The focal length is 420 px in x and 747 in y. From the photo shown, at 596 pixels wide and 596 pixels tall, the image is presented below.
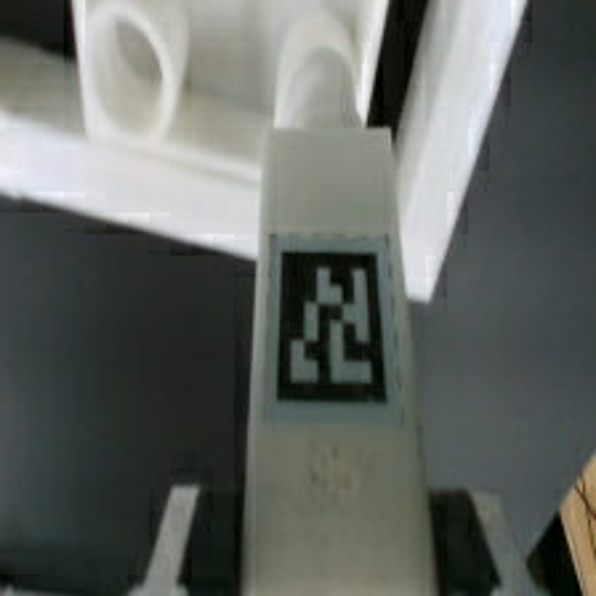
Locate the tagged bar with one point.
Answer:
[333,294]

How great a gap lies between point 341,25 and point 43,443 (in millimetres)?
258

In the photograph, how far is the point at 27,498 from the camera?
0.320 metres

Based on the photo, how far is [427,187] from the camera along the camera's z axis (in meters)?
0.174

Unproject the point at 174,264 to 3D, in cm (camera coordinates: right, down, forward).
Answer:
(-6.8, -0.8, 22.3)

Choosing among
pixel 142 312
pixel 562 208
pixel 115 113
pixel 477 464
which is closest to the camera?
pixel 115 113

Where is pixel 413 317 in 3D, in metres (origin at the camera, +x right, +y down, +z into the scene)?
(0.064, 0.008, 0.239)

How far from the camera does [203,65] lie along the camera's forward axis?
17.6 centimetres

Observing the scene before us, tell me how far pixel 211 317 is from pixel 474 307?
148 millimetres

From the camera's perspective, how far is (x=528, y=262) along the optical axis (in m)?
0.221

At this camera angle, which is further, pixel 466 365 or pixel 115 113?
pixel 466 365

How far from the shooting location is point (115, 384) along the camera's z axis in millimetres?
263

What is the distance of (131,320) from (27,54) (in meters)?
0.094

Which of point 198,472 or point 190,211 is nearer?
point 190,211

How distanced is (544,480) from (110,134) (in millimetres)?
310

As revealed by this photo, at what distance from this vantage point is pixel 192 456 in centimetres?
29.6

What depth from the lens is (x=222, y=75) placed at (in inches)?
7.01

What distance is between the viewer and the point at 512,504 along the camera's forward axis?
1.058ft
